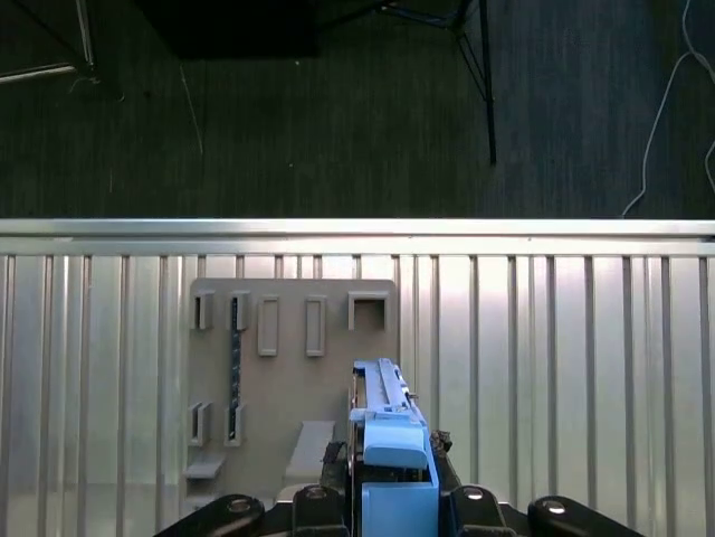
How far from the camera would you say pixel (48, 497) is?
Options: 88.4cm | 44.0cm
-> 44.0cm
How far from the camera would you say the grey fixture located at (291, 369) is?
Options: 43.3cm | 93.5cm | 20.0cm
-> 43.3cm
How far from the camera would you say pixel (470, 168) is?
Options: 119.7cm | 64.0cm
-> 119.7cm
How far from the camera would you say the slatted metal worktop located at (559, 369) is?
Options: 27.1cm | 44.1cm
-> 44.1cm
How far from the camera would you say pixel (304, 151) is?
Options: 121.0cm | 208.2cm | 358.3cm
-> 121.0cm
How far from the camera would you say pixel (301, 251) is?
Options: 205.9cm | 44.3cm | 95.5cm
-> 44.3cm
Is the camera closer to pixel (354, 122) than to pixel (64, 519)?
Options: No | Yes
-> No
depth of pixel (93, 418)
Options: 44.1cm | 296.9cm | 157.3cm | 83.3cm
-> 44.1cm
